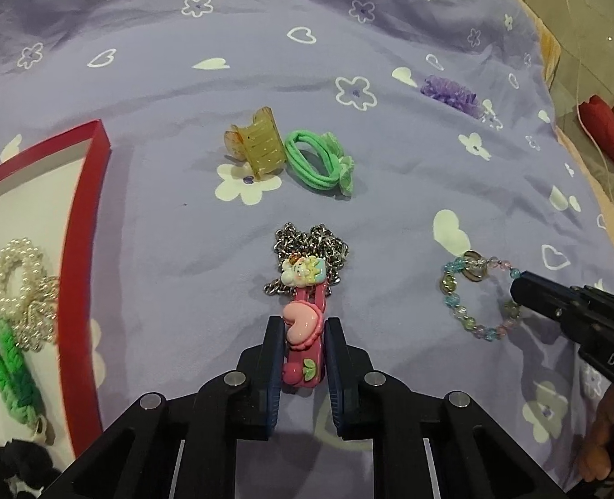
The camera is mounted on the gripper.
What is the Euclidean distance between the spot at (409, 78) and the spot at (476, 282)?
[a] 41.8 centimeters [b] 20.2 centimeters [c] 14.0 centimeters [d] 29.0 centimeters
[d] 29.0 centimeters
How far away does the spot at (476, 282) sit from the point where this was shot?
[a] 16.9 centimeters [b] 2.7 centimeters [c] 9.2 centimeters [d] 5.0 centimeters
[a] 16.9 centimeters
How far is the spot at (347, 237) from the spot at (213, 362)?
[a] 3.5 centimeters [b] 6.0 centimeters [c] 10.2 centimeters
[c] 10.2 centimeters
